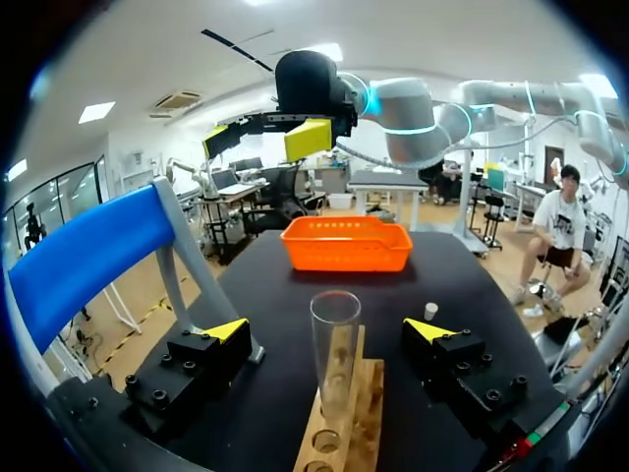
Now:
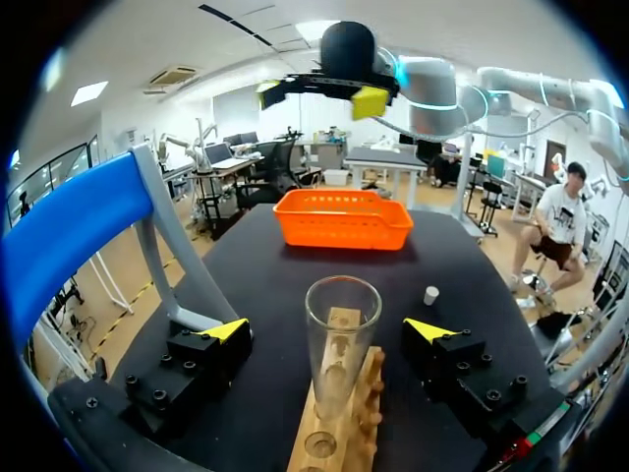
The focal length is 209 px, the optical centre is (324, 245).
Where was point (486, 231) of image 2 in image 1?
[491, 245]
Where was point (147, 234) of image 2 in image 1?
[167, 258]
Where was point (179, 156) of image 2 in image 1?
[186, 181]
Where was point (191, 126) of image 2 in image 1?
[196, 151]
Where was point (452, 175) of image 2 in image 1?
[455, 192]
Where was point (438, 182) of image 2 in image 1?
[441, 200]
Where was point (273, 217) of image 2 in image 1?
[281, 244]
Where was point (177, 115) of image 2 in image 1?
[183, 139]
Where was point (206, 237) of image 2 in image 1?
[214, 262]
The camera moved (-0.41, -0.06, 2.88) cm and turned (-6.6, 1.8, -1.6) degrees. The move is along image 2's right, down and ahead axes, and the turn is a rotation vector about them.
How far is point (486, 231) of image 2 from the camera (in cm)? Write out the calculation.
In image 1: (491, 245)
Lens distortion: too large to triangulate
Estimated depth ≈ 200.4 cm
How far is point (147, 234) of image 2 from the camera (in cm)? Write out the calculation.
In image 1: (167, 258)
Lens distortion: too large to triangulate
Estimated depth ≈ 18.4 cm
